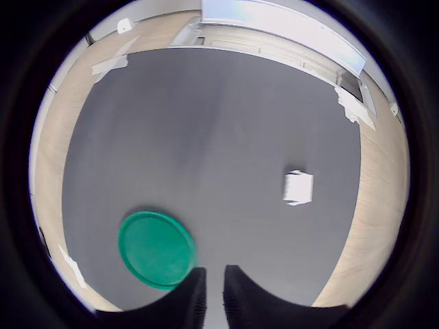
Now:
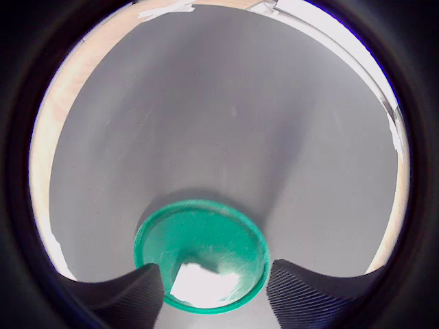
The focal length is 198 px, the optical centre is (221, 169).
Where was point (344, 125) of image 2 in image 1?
[247, 130]
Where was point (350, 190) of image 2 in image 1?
[261, 185]
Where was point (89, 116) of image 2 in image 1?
[79, 171]
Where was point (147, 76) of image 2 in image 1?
[104, 138]
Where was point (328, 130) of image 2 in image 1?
[227, 142]
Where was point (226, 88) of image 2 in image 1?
[147, 137]
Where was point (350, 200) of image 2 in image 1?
[265, 193]
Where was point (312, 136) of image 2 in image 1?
[210, 153]
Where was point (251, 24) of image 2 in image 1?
[165, 65]
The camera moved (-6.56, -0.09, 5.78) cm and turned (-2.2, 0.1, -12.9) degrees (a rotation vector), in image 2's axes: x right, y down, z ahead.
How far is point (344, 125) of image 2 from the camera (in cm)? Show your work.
Same point in image 1: (247, 130)
Lens distortion: too large to triangulate
Depth by eye ≈ 11.5 cm
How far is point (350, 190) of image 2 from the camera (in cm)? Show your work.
Same point in image 1: (261, 185)
Lens distortion: too large to triangulate
Depth by eye ≈ 11.0 cm
